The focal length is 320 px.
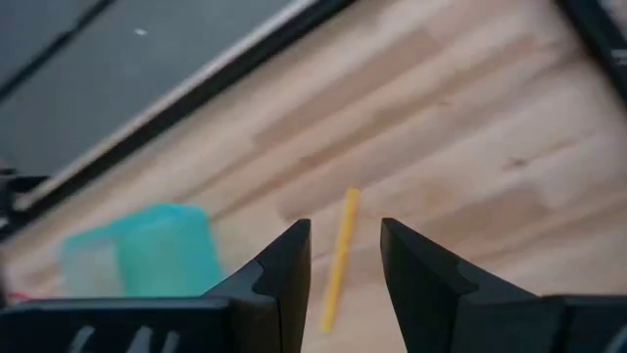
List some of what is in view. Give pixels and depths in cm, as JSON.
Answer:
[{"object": "yellow pencil", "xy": [338, 257], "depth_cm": 35.4}]

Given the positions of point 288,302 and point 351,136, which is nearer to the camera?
point 288,302

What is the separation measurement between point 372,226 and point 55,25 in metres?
2.364

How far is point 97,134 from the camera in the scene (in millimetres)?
1682

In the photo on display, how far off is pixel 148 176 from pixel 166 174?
0.103 ft

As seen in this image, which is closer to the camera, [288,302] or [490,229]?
[288,302]

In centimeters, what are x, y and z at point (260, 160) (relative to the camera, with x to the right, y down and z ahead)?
(-7.2, -2.1, 38.5)

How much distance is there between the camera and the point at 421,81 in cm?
33.5

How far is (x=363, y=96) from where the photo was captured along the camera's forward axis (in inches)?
13.90

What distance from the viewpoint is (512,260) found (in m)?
0.302

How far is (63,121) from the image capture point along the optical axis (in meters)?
1.778

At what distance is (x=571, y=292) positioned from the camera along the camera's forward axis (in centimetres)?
28.6

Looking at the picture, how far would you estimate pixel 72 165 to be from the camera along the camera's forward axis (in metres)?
0.477

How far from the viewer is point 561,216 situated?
0.290m

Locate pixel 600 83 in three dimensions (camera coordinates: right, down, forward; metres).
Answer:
(0.250, -0.084, 0.282)

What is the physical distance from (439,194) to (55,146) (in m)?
2.201

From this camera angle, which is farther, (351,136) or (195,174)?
(195,174)

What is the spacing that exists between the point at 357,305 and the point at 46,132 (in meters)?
2.230
